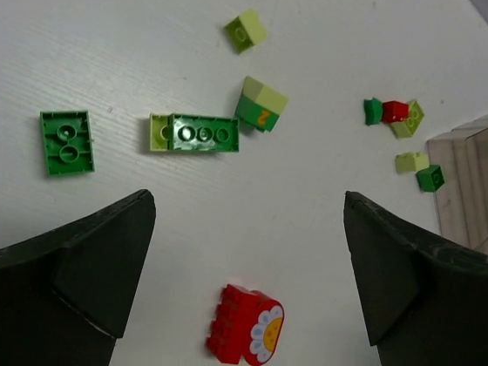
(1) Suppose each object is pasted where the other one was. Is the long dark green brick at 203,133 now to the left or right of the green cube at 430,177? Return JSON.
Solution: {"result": "right"}
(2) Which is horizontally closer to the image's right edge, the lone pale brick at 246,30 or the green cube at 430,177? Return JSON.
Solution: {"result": "the green cube"}
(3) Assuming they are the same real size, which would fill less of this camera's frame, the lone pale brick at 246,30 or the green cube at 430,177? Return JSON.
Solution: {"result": "the green cube"}
